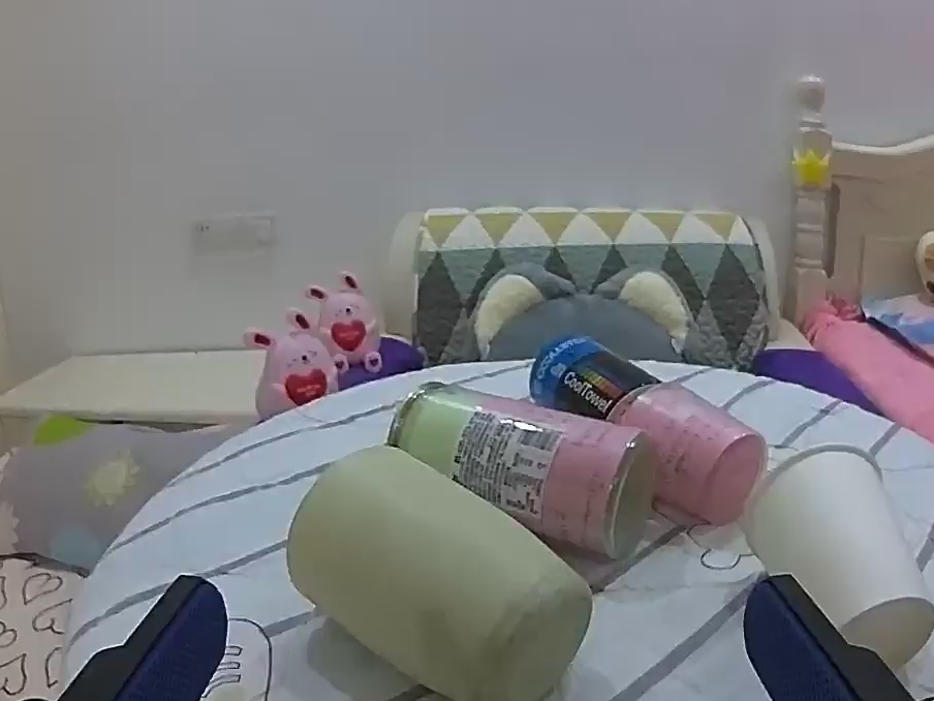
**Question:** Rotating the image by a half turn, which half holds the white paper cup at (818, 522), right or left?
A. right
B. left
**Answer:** B.

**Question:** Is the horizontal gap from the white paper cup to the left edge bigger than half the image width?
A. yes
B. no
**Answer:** A.

